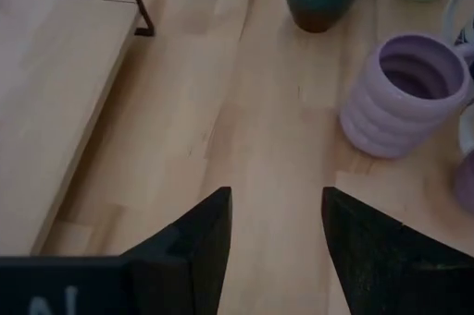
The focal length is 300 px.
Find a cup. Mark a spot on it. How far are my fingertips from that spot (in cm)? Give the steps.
Where the fingertips would meet: at (282, 203), depth ≈ 11.0 cm
Cup: at (414, 108), depth ≈ 24.6 cm
Ahead = object depth - fingertip depth = 24.6 - 11.0 = 13.6 cm
Right of the fingertips ≈ 12.1 cm
Down from the fingertips ≈ -5.5 cm
Total distance = √(ahead² + right² + down²) = √(13.6² + 12.1² + (-5.5)²) = 19.0 cm
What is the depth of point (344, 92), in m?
0.372
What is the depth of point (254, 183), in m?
0.318
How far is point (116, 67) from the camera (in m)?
0.332
